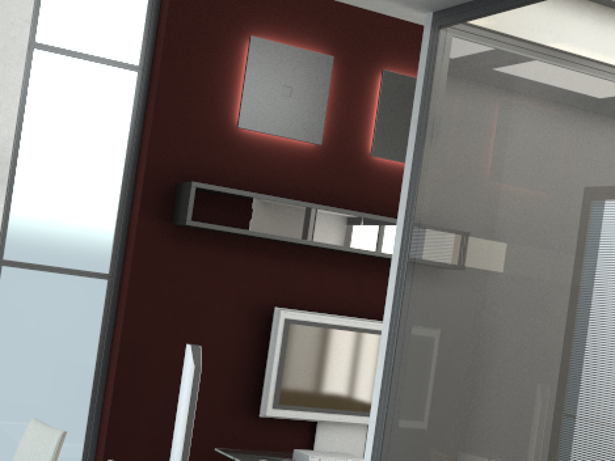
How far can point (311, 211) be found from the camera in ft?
27.9

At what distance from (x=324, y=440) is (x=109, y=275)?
2031 mm

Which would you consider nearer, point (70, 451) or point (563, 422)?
point (563, 422)

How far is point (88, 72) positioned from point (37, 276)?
4.82 feet

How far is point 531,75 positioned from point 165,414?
533cm

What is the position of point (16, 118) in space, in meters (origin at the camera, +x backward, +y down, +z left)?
(-7.91, -0.74, 1.91)

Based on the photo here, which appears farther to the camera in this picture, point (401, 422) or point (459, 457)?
point (401, 422)

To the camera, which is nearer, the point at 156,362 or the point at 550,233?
the point at 550,233

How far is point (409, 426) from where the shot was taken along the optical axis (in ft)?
13.1

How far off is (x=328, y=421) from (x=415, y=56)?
293 centimetres

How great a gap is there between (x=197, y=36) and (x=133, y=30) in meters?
0.45

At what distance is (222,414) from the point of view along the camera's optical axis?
336 inches

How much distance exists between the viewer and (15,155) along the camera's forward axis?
8.12 m

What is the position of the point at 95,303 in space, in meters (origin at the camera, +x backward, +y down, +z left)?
(-8.36, 0.52, 1.49)

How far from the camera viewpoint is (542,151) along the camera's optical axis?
11.6 ft

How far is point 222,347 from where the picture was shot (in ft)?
28.0

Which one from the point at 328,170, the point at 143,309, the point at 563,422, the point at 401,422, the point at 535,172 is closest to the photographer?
the point at 563,422

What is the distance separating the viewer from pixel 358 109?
29.5 feet

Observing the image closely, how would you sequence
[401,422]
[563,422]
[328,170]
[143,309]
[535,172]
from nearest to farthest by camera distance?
1. [563,422]
2. [535,172]
3. [401,422]
4. [143,309]
5. [328,170]

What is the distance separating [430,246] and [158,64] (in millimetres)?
4737

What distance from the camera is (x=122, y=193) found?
843 centimetres

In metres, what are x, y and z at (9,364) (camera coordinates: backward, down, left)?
(-8.11, 0.92, 2.03)

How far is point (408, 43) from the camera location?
9.16 m
